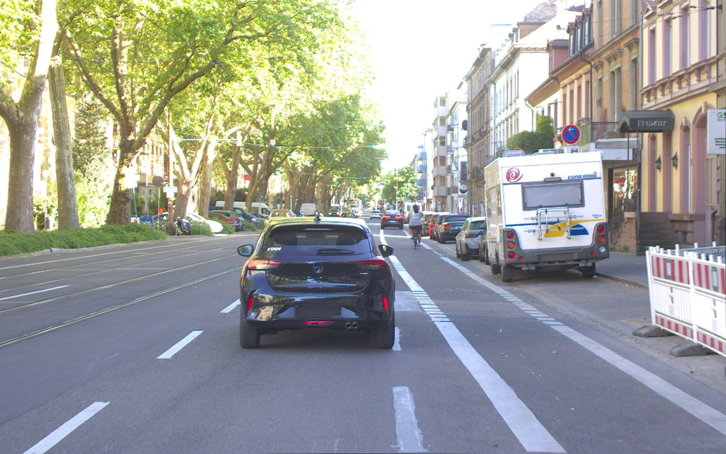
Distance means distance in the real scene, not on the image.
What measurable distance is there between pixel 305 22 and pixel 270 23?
3.72 metres

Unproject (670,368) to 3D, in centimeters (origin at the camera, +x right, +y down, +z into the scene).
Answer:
(317, 149, 1327)

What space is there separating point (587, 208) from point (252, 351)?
50.8 ft

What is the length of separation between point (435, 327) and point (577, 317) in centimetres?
349

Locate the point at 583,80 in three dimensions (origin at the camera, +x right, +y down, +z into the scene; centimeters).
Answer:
(1064, -672, 6186)

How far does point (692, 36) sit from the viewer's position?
39681 millimetres

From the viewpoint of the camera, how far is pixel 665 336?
15.9 metres

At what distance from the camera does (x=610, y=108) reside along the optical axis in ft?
180

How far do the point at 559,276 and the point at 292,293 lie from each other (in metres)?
18.7

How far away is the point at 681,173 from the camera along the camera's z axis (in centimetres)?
4186

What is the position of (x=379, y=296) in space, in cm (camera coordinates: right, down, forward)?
(20, 76, 1340)

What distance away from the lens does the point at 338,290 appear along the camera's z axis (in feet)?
43.8

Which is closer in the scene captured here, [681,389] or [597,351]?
[681,389]

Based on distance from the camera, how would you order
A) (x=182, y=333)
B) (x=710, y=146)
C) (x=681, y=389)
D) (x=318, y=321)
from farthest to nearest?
(x=710, y=146) → (x=182, y=333) → (x=318, y=321) → (x=681, y=389)

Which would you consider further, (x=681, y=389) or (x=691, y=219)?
(x=691, y=219)

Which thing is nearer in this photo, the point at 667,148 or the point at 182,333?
the point at 182,333

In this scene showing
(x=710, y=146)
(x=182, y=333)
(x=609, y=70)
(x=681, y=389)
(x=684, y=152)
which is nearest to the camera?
(x=681, y=389)

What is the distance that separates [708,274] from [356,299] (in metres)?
3.74

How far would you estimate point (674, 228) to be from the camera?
1577 inches

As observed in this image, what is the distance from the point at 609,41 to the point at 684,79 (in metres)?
14.8

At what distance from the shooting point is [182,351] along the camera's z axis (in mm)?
13997

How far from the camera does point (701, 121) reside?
3867 cm

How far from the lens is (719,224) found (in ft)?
123
